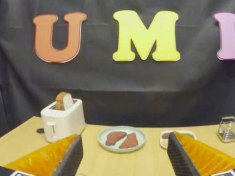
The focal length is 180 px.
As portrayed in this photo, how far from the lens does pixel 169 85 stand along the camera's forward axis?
2.892ft

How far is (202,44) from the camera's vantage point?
32.79 inches

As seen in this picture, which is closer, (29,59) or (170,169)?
(170,169)

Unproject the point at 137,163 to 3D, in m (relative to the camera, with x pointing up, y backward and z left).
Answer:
(-0.289, -0.544, -0.061)

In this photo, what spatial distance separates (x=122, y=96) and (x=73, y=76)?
286mm

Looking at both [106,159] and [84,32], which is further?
[84,32]

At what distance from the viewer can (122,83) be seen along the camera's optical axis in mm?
902

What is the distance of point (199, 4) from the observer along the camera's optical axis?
0.808 metres

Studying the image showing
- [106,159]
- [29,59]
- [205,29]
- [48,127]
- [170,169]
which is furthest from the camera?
[29,59]

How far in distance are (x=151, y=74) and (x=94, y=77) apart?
0.958ft

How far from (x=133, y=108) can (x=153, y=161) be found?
0.403 metres

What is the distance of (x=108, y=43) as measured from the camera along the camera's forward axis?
88.1 cm

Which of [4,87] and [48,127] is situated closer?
[48,127]

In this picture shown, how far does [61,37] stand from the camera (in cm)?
89.4

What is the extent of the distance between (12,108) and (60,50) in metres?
0.541

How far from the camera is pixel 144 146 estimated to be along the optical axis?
673 mm

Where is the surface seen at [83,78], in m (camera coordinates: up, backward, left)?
(0.053, -0.917, 0.179)

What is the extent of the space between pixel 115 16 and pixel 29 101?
75.2 centimetres

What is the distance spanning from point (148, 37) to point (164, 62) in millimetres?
167

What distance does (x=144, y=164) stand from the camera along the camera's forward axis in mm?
535

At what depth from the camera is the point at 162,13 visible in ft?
2.738

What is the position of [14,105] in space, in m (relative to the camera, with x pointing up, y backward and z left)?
(-0.142, -0.990, 0.642)

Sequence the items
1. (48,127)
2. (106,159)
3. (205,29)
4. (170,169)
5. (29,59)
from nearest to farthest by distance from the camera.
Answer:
(170,169) → (106,159) → (48,127) → (205,29) → (29,59)
